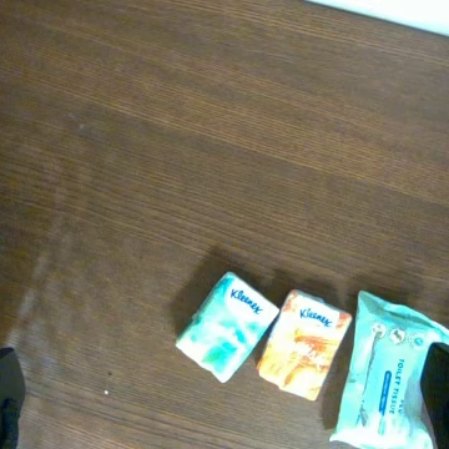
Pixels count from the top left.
Operator: The packet at (312, 326): how far in front of the fingers, along the direction the hand points? A rough figure will do. Use a full sentence.
Robot: The along-axis distance from the fingertips to the packet at (312, 326) works out to 19 centimeters.
Operator: am i left of the packet at (312, 326)
Robot: yes
